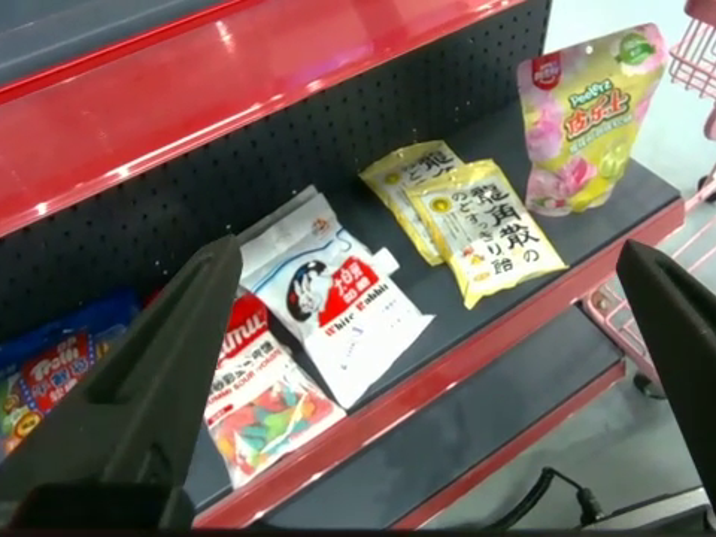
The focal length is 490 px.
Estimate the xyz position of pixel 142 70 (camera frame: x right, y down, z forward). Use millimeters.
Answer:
(-72, -66, 170)

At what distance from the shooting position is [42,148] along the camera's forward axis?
0.167m

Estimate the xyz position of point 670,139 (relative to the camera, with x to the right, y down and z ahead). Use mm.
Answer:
(870, -360, 1296)

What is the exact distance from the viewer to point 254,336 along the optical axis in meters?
0.527

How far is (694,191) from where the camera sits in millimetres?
1202

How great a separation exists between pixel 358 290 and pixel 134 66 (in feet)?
1.320

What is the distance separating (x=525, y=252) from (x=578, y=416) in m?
0.599

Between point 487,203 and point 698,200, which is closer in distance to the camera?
point 487,203

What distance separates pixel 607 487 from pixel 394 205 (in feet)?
2.411

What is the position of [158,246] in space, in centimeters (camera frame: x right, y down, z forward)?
(-24.1, -2.6, 61.4)

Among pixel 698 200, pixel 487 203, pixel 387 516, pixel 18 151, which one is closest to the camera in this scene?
pixel 18 151

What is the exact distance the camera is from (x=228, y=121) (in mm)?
183

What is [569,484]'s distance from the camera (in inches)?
36.86

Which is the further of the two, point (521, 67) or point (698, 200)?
point (698, 200)

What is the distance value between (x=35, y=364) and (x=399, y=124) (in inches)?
20.69

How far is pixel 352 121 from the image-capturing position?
64.1 cm

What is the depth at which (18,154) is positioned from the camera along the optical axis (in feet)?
0.542

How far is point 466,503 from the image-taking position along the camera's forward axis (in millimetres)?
932

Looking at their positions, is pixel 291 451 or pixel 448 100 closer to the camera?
pixel 291 451

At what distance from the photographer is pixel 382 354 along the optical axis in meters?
0.534

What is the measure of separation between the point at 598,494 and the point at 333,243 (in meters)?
0.769

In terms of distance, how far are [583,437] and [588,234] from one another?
1.869 ft

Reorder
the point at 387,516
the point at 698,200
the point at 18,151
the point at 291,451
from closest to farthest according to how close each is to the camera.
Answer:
the point at 18,151 → the point at 291,451 → the point at 387,516 → the point at 698,200
